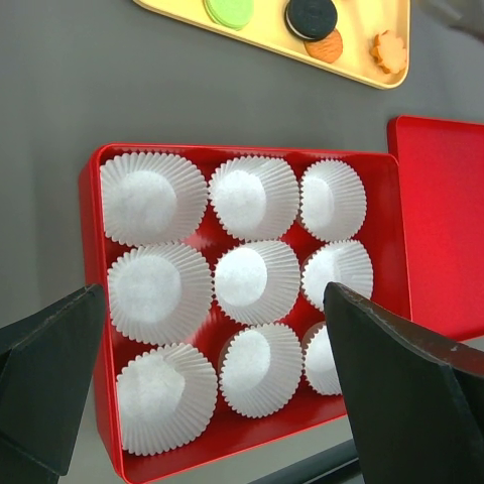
Would rotating the camera to the left push the red lid further from the centre of view? yes
Ranking the objects by how close they appear to the image's bottom edge, closest first, does the black cookie rank above the red lid? no
Sweeping the black cookie closer to the red lid: fingers go on which side of the black cookie, right or left, in the camera view? left
Are both of these false from the camera's view: 'the black cookie is left of the gripper' and 'the gripper is right of the black cookie'? yes
To push the yellow tray at (363, 19) aside, should the gripper travel along the right or left part of the frame? right
